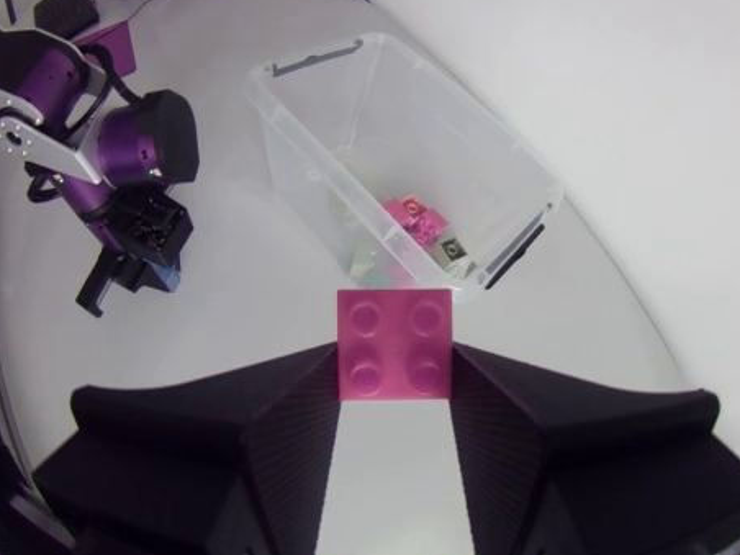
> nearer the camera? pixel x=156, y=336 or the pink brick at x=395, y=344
the pink brick at x=395, y=344
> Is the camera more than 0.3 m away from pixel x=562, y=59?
Yes.
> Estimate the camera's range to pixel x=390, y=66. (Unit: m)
Close to 0.378 m.
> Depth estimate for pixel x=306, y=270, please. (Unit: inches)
I'd say 16.6 in.
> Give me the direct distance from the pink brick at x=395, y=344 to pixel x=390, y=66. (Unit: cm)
About 38.2 cm, straight-line.
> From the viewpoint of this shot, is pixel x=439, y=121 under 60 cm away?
Yes.
